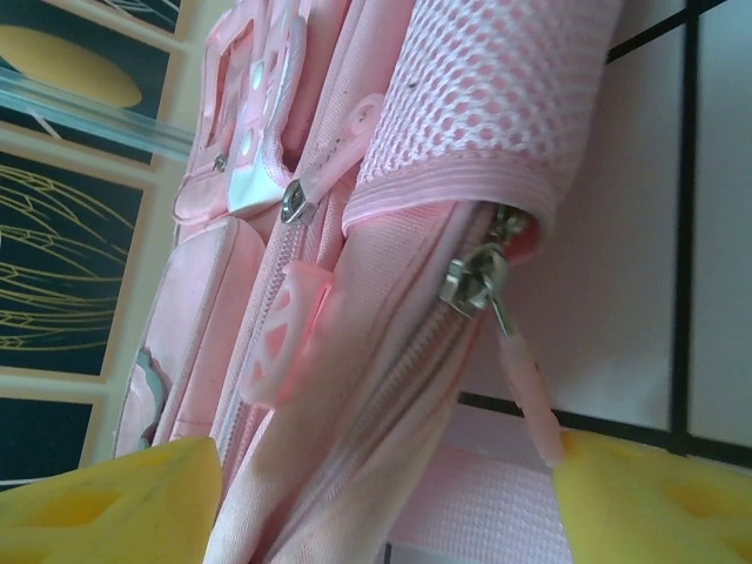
Which is true of the bag at [463, 100] compared with the strap at [476, 508]: it is farther from the camera, or it is closer to the camera?
Answer:
closer
The strap at [476, 508] is the goal: which vertical direction on screen gets the bag at [463, 100] there?
Answer:
down
From the wrist camera's view, toward which side should the strap at [476, 508] be moved to get in line with the gripper?
Answer:
left
